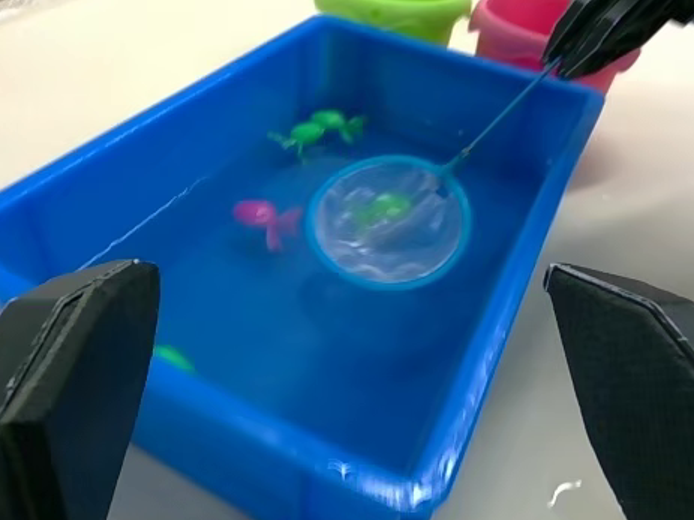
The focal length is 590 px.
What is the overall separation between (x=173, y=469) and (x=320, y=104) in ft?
0.901

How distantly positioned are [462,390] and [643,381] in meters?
0.113

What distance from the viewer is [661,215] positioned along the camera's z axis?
16.07 inches

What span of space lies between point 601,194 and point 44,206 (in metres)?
0.352

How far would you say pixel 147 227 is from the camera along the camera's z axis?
29.9cm

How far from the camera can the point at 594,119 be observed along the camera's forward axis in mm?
304

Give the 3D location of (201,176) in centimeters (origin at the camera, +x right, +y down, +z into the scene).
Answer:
(-8.2, -4.7, 32.6)

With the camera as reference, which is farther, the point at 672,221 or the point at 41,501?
the point at 672,221

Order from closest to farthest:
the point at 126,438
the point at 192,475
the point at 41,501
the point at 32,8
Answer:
1. the point at 41,501
2. the point at 126,438
3. the point at 192,475
4. the point at 32,8

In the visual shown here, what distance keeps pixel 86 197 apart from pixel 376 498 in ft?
0.610

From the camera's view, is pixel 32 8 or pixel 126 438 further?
pixel 32 8

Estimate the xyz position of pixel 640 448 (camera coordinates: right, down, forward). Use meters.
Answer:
(0.037, 0.024, 0.076)

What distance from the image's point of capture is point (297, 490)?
175 mm

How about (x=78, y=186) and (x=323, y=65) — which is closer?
(x=78, y=186)

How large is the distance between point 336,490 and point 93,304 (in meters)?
0.110

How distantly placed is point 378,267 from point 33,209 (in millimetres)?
150

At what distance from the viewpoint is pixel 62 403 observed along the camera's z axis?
0.061 meters

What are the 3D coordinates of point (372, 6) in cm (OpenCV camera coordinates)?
(1.7, -18.1, 41.8)

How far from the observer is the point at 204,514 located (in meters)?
0.221

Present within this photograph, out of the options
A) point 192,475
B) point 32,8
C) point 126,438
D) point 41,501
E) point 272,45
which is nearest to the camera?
point 41,501

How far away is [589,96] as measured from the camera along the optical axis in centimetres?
32.6

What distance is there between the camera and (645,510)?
0.075m

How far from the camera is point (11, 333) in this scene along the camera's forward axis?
66 millimetres
